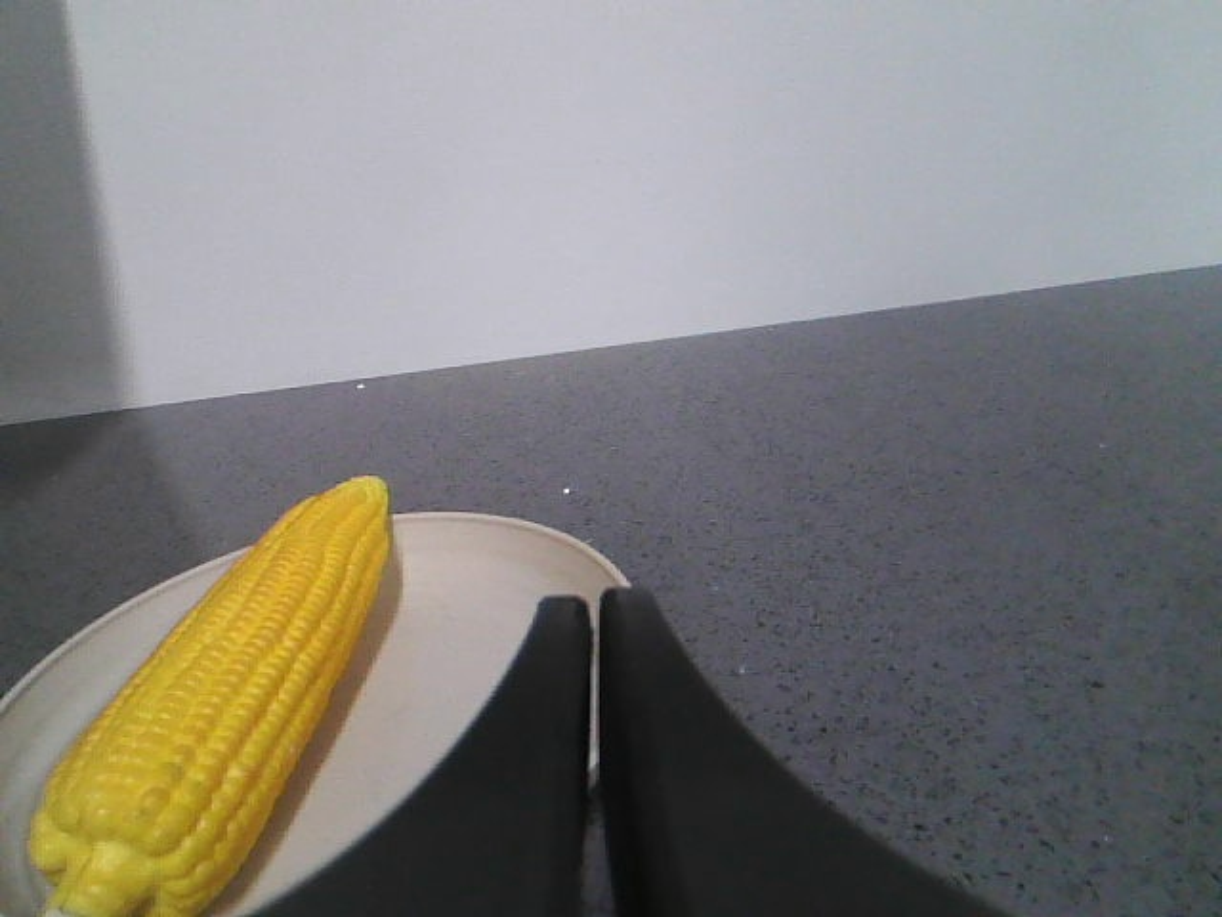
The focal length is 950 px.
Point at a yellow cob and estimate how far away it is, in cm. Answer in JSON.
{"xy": [159, 801], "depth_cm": 21.6}
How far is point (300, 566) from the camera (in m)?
0.296
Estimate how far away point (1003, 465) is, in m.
0.396
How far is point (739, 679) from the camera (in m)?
0.283
